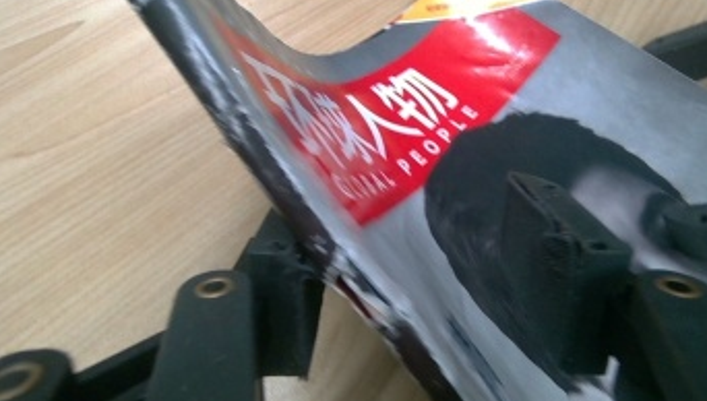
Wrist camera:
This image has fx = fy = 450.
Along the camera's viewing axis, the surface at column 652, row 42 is 18.4 centimeters out.
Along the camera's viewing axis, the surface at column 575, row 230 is 7.1 centimeters out.
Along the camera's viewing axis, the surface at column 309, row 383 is 13.1 centimeters out.
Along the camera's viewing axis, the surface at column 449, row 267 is 12.6 centimeters out.
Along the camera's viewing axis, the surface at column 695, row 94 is 17.5 centimeters out.
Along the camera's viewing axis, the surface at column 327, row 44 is 20.2 centimeters out.
